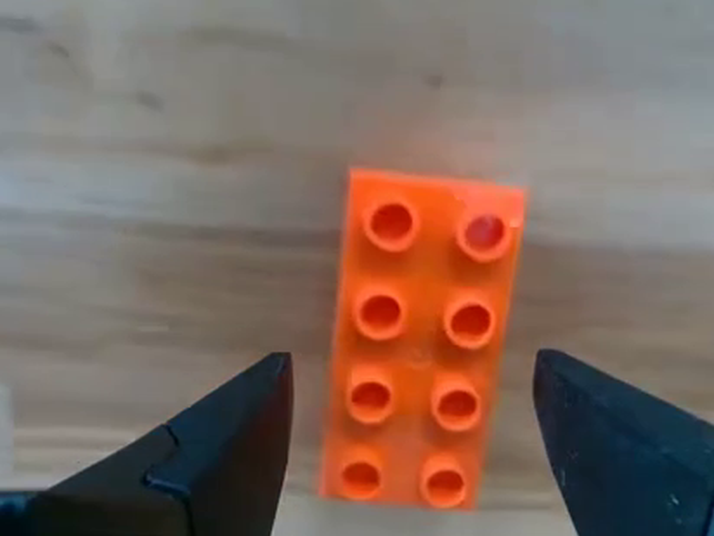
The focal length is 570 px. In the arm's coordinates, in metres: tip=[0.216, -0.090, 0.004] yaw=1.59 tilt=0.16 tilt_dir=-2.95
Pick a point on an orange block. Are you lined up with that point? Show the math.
Orange block: pixel (432, 235)
Spot straight below the gripper: (422, 373)
Offset right in the picture ≈ 0.001 m
Offset up in the picture ≈ 0.028 m
Picture right, in the arm's axes = (cos(yaw), sin(yaw)) = (cos(1.59), sin(1.59)) = (-0.019, 1.000)
Picture up, in the arm's axes = (-sin(yaw), cos(yaw)) = (-1.000, -0.019)
Move = offset right · picture right + offset up · picture up = 0.001 · (-0.019, 1.000) + 0.028 · (-1.000, -0.019) = (-0.028, 0.000) m
Target = tip + move = (0.216, -0.090) + (-0.028, 0.000) = (0.188, -0.090) m
Distance to move = √((-0.028)² + 0.000²) = 0.028 m
Lined up (within 0.02 m)? 0.028 ≥ 0.02, so no
